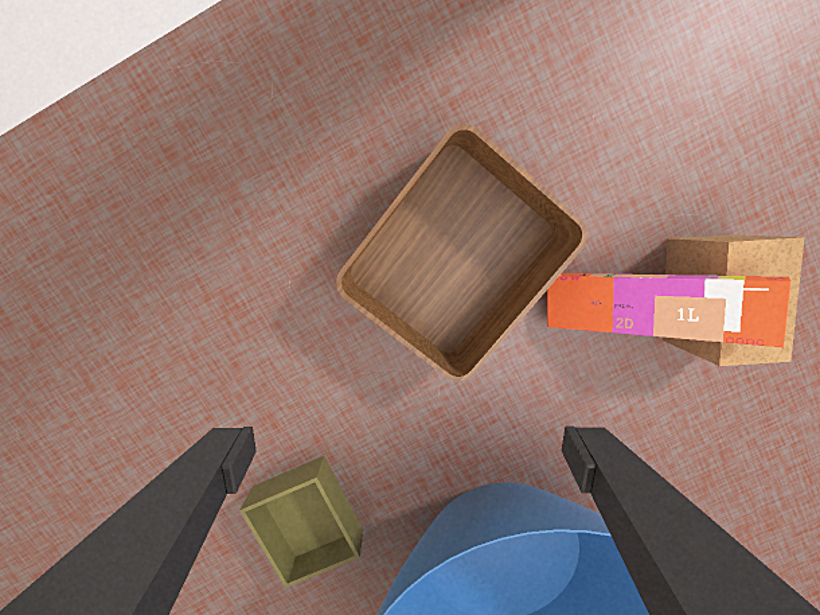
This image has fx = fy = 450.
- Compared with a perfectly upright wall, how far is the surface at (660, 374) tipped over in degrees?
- 90°.
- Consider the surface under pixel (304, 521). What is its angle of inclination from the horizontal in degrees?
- 0°.
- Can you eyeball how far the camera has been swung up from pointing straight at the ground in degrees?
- 11°.
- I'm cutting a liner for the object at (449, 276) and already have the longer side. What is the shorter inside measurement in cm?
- 10.8 cm.
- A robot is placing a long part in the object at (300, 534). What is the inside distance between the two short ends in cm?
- 7.3 cm.
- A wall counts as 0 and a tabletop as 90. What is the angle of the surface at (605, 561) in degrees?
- 25°.
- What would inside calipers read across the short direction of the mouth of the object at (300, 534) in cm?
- 6.2 cm.
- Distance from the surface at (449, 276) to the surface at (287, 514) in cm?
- 24.9 cm.
